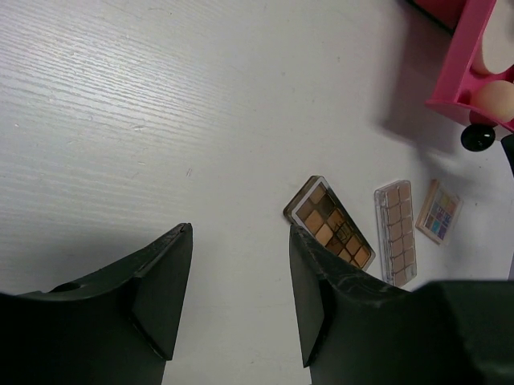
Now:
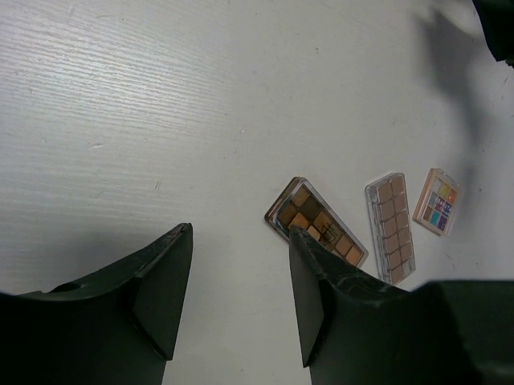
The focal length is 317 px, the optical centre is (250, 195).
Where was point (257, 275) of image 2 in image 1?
[273, 268]
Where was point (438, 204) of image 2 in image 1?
[439, 213]
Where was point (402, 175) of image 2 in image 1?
[409, 182]
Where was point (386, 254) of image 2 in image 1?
[391, 257]
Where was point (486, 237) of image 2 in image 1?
[480, 250]
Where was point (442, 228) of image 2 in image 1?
[441, 238]
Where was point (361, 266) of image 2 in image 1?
[367, 267]
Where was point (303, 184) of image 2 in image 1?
[320, 182]
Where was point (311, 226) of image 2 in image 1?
[325, 224]
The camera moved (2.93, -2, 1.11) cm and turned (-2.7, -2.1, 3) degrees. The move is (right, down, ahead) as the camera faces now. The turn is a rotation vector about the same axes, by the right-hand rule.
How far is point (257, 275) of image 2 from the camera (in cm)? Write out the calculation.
Same point in image 1: (273, 268)
Lens distortion: small
With the camera's turn undone = (273, 268) rotated by (2.7, 2.1, -3) degrees = (288, 251)
Parallax in x = 288 - 257 = 31 px
Pixels from centre = 288 - 250 = 38 px
Depth = (focal length * move right - pixels from centre * move ahead) / parallax = (317 * 2.93 - 38 * 1.11) / 31 = (928.81 - 42.18) / 31 = 886.63 / 31 = 28.6 cm
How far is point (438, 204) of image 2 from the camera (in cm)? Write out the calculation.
Same point in image 1: (439, 213)
Lens distortion: small
With the camera's turn undone = (439, 213) rotated by (2.7, 2.1, -3) degrees = (455, 188)
Parallax in x = 455 - 438 = 17 px
Pixels from centre = 455 - 250 = 205 px
Depth = (focal length * move right - pixels from centre * move ahead) / parallax = (317 * 2.93 - 205 * 1.11) / 17 = (928.81 - 227.55) / 17 = 701.26 / 17 = 41.3 cm
